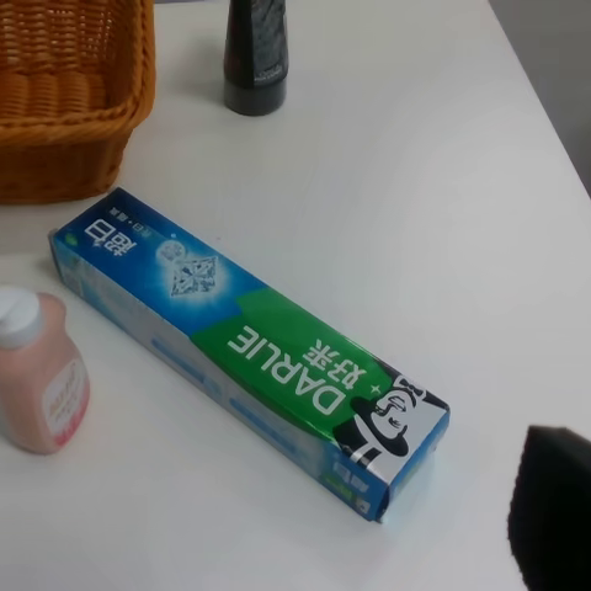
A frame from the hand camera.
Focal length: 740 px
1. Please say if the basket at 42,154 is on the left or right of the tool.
Left
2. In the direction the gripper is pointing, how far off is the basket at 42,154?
About 0.345 m
